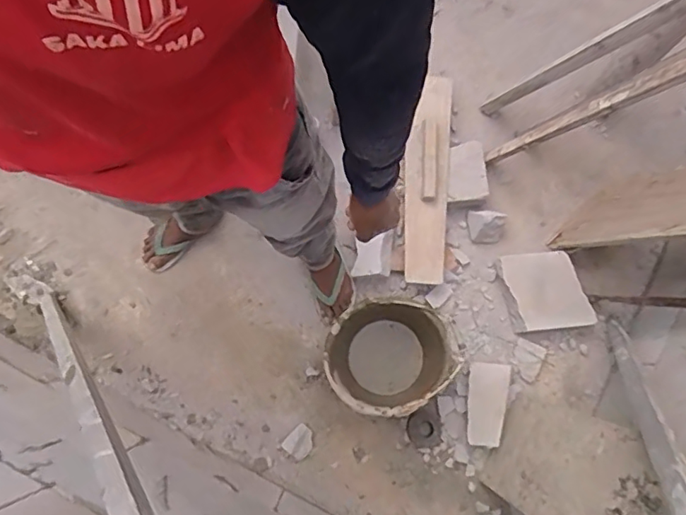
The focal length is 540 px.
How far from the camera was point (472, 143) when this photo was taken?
141.9 cm

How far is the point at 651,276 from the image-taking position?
136.5cm

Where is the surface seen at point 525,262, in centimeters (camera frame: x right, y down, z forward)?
(46.7, 1.4, 137.4)

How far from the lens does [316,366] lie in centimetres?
137.3

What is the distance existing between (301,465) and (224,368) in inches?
12.16

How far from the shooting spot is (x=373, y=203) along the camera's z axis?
2.134 feet

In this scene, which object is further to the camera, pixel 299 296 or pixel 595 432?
pixel 299 296

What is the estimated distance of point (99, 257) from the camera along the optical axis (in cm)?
141.3

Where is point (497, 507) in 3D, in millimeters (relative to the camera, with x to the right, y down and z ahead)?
(376, 607, 1306)

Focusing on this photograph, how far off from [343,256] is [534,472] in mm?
669

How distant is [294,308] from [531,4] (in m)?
1.094

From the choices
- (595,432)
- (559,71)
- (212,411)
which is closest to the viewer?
(595,432)

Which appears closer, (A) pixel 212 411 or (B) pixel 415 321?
(B) pixel 415 321

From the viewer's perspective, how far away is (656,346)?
3.877ft

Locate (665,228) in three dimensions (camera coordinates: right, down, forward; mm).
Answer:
(624, -57, 1040)

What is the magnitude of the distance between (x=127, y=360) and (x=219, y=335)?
0.768ft

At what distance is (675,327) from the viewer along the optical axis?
115.5 cm

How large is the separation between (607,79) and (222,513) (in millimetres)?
1319

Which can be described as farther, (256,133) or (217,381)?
(217,381)

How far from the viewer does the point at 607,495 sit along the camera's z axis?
93.1 centimetres

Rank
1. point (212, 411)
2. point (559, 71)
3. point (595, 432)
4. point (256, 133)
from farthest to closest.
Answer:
point (212, 411) → point (559, 71) → point (595, 432) → point (256, 133)

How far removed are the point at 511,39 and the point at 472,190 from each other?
506 mm

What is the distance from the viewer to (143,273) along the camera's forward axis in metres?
1.419
